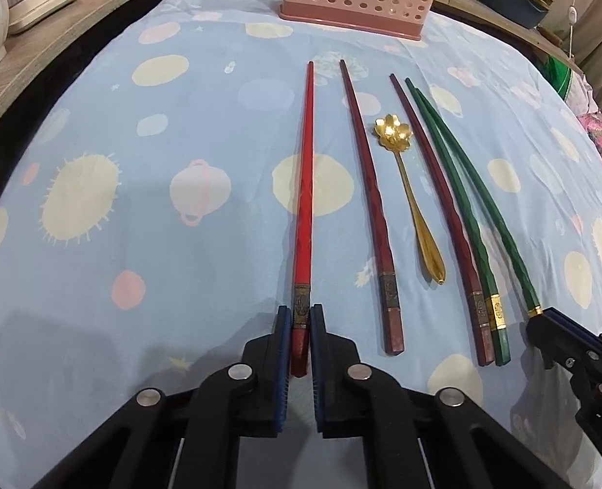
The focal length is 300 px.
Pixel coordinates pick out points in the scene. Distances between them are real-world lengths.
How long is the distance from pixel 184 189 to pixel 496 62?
18.32 inches

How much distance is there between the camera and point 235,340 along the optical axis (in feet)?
0.406

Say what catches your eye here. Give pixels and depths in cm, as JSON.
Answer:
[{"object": "bright red chopstick", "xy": [305, 193], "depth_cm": 15.9}, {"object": "desk", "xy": [104, 222], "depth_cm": 14.1}, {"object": "gold spoon", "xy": [411, 193], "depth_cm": 17.1}]

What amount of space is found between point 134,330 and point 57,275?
0.061 m

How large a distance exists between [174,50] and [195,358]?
0.265m

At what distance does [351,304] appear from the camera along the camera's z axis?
0.449ft

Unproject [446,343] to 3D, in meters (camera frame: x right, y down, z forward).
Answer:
(0.072, 0.050, 0.131)

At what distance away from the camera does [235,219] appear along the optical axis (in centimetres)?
15.0

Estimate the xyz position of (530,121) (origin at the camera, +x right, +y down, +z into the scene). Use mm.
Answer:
(260, -136, 243)

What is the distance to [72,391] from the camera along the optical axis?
3.93 inches

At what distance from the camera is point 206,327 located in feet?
0.410

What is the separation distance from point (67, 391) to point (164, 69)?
0.816 feet

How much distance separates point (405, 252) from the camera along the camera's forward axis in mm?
152

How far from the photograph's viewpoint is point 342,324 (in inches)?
5.20

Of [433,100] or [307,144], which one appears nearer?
[307,144]

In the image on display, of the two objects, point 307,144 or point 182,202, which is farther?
point 307,144

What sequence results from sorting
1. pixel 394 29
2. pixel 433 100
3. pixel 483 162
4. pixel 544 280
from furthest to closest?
pixel 394 29
pixel 433 100
pixel 483 162
pixel 544 280

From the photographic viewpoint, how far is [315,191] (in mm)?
164
